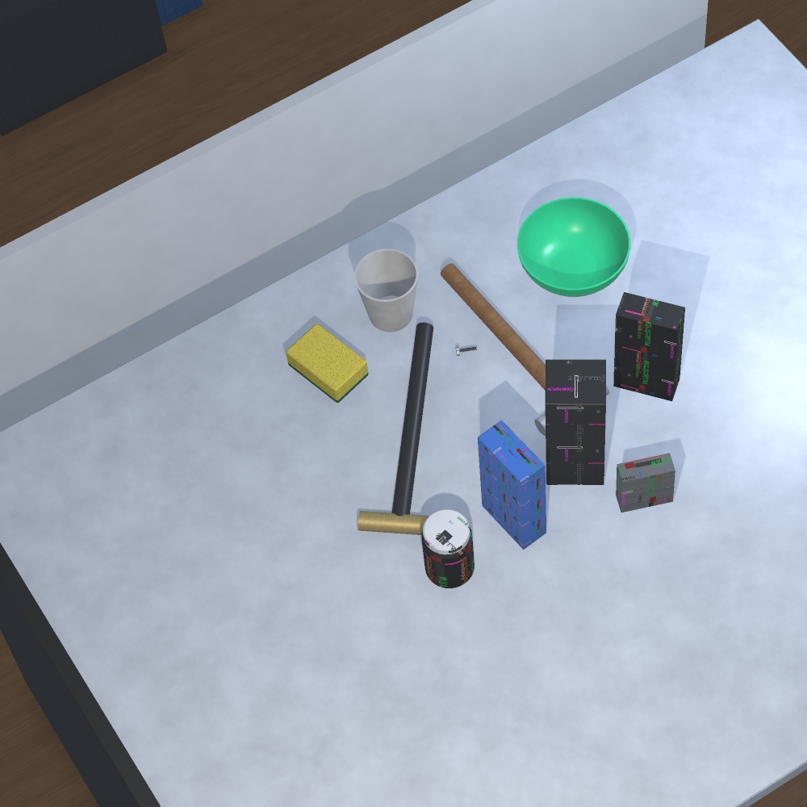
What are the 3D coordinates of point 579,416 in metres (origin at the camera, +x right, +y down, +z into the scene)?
(0.229, 0.017, 2.992)

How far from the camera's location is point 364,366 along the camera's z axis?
10.608 ft

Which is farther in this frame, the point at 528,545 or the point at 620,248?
the point at 620,248

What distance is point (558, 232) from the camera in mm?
3350

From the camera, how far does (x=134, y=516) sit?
3.165 m

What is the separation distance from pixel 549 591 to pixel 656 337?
367 mm

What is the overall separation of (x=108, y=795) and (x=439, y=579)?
57.8 cm

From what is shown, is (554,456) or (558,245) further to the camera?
(558,245)

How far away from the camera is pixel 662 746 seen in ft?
9.650

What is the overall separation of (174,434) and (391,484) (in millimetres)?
318

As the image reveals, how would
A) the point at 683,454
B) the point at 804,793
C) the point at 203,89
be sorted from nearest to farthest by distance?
the point at 683,454
the point at 804,793
the point at 203,89

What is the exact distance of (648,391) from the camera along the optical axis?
3.206 metres

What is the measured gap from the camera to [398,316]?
10.681 feet

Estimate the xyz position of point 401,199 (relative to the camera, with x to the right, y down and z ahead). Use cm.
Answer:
(-0.3, -32.2, 363.9)

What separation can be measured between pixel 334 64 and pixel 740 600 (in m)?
1.816

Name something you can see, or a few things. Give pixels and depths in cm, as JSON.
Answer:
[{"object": "box", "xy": [512, 484], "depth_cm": 297.4}]

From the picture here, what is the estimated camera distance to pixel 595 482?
3138 mm

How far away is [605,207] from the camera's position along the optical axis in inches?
130.44
